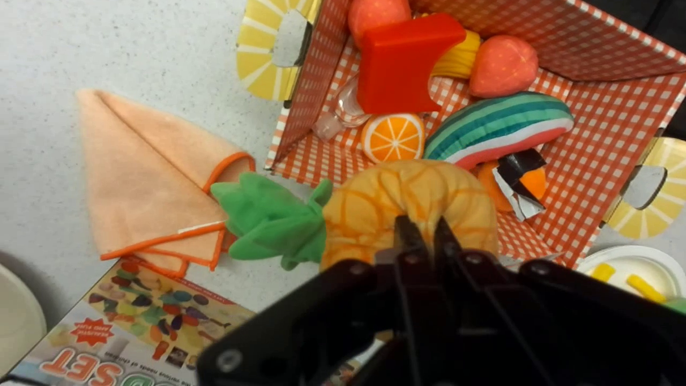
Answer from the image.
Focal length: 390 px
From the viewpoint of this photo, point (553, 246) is 33.9 cm away.
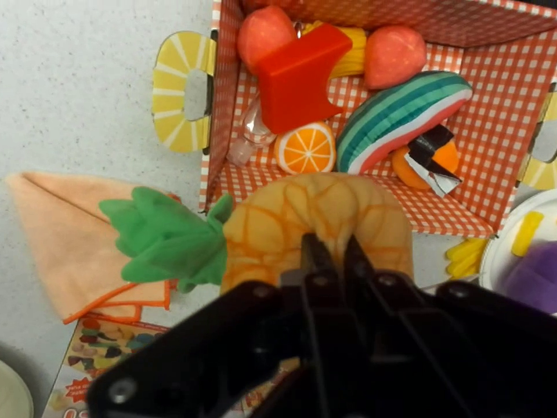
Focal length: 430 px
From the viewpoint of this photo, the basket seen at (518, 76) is 36.5 cm away.
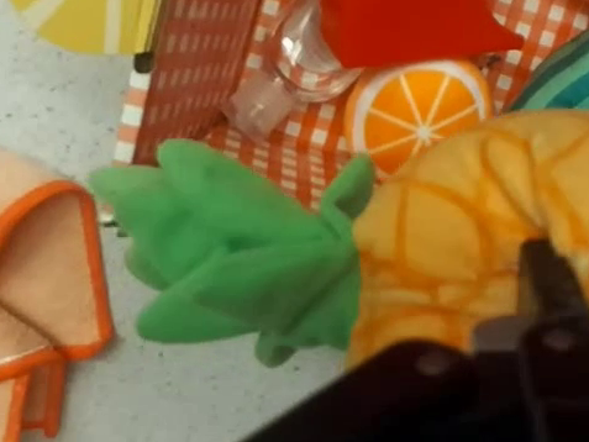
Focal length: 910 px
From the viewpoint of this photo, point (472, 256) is 16.6 cm away.
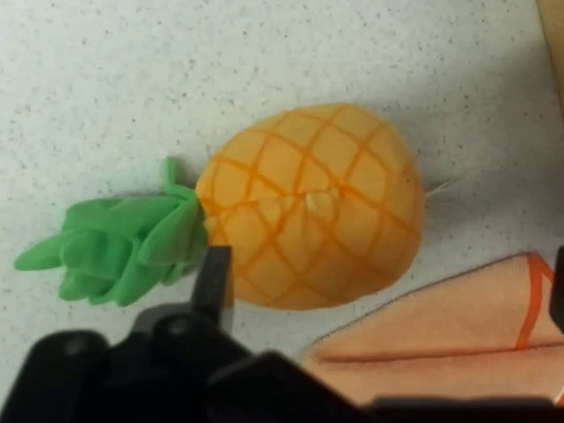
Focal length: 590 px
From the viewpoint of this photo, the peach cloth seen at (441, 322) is 32.6 cm away.
